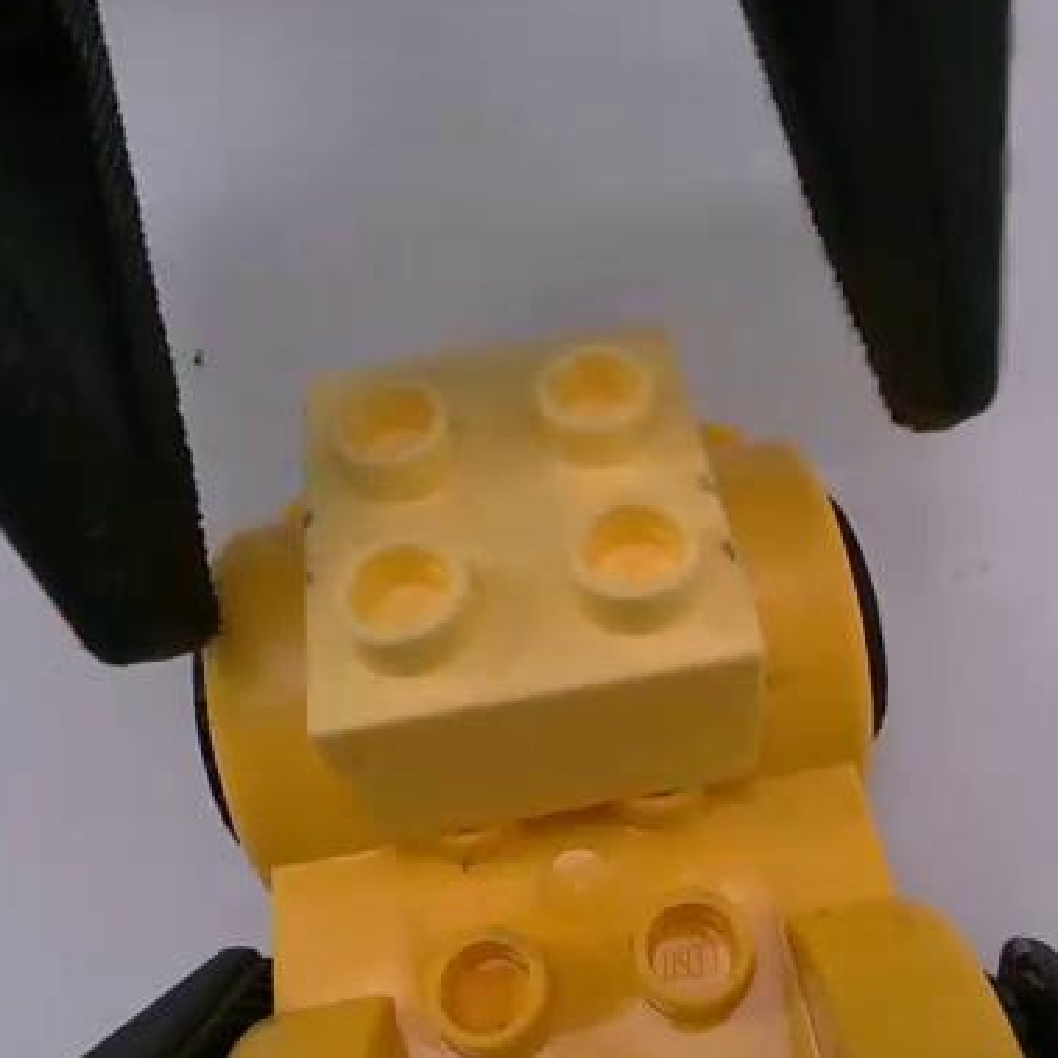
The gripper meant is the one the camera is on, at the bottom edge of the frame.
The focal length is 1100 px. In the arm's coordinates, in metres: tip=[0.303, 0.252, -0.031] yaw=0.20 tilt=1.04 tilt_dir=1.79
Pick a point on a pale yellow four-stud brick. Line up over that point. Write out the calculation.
Pale yellow four-stud brick: at (537, 732)
Where the gripper would land: (631, 1008)
Gap right in the picture ~ -0.005 m
Gap up in the picture ~ 0.013 m
Picture right, in the arm's axes = (cos(yaw), sin(yaw)) = (cos(0.20), sin(0.20)) = (0.980, 0.199)
Picture up, in the arm's axes = (-sin(yaw), cos(yaw)) = (-0.199, 0.980)
Move = gap right * picture right + gap up * picture up = -0.005 * (0.980, 0.199) + 0.013 * (-0.199, 0.980) = (-0.007, 0.012) m
New position = tip + move = (0.303, 0.252) + (-0.007, 0.012) = (0.296, 0.264) m
Length of the move = sqrt((-0.007)**2 + 0.012**2) = 0.014 m
Lined up already (within 0.02 m)? 0.014 < 0.02, so yes
